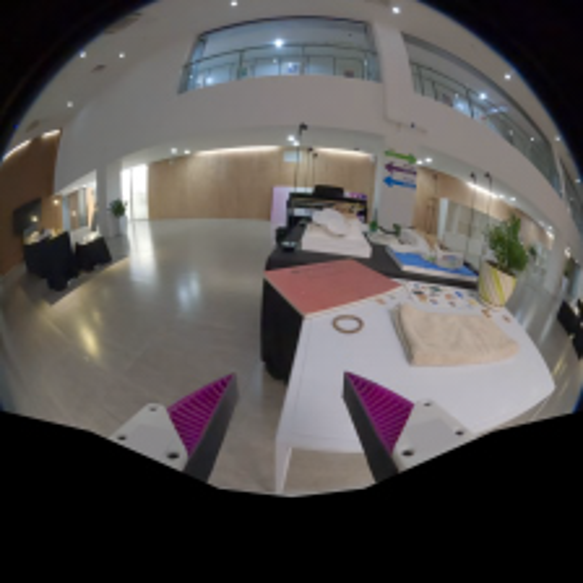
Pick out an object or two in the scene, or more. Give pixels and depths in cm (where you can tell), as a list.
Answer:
- white table (391, 381): 35.6 cm
- plant (506, 253)
- small dark ring (347, 326)
- cream towel (446, 329): 45.5 cm

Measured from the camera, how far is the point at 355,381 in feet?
0.416

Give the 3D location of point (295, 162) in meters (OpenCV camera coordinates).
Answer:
(0.089, -3.206, 5.078)

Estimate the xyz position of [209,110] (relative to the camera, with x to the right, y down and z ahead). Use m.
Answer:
(-1.441, -3.149, 2.813)

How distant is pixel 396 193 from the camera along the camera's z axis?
123.77 inches

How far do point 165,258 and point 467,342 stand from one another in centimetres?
378.5

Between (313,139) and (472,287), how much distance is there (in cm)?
419.8

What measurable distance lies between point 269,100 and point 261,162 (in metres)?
2.524

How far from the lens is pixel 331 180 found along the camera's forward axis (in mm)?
5166

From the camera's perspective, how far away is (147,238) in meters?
4.371

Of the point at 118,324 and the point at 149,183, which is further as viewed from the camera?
the point at 149,183

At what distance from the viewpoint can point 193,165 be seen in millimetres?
5321

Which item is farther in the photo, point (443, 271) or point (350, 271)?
point (443, 271)

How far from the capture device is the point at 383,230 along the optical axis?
1.733 meters

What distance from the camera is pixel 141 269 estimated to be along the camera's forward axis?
2.855m

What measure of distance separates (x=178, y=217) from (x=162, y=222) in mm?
532

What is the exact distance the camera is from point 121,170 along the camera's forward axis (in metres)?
3.918

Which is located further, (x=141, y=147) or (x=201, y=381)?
(x=141, y=147)
